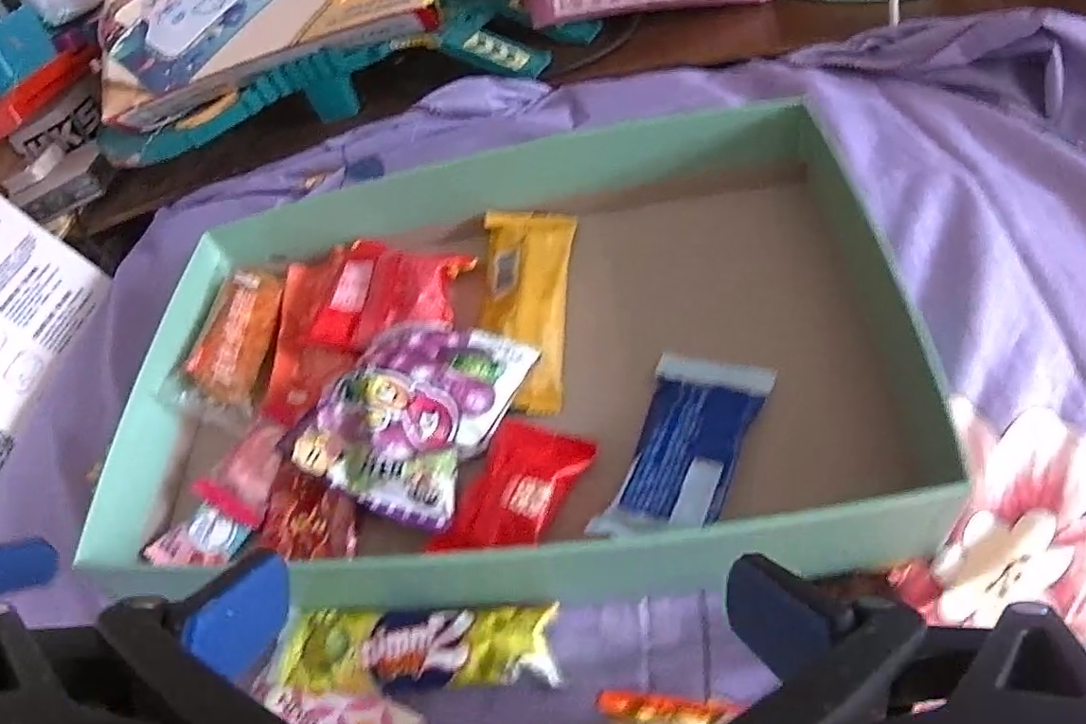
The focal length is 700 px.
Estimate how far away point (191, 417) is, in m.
0.390
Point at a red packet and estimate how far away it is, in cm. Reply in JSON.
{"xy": [534, 467], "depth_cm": 29.5}
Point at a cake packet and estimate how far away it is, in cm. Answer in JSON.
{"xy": [703, 411], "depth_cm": 28.9}
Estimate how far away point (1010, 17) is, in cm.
33.3
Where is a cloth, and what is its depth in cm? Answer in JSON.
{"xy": [1002, 142], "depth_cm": 34.9}
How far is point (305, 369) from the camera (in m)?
0.386
